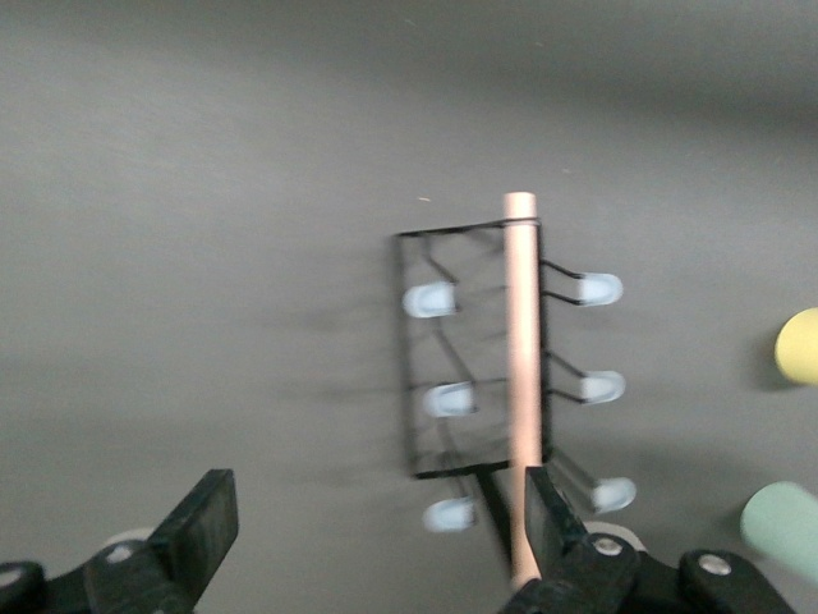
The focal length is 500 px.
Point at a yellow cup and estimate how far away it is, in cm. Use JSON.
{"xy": [796, 346], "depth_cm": 45.9}
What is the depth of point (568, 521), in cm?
11.7
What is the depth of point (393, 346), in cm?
45.5
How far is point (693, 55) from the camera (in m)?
0.448
